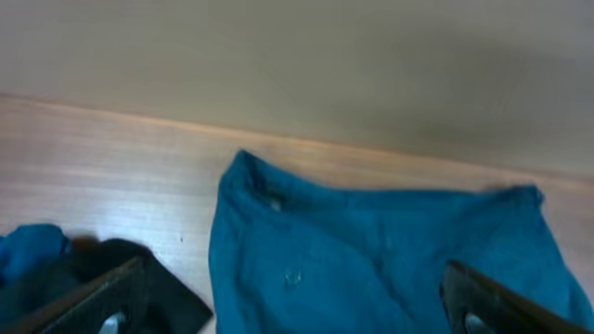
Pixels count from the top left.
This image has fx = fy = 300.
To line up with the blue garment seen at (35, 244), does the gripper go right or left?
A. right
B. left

B

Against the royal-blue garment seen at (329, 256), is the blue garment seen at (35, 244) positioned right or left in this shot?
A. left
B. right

A

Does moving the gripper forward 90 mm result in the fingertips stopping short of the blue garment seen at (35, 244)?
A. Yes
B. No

A

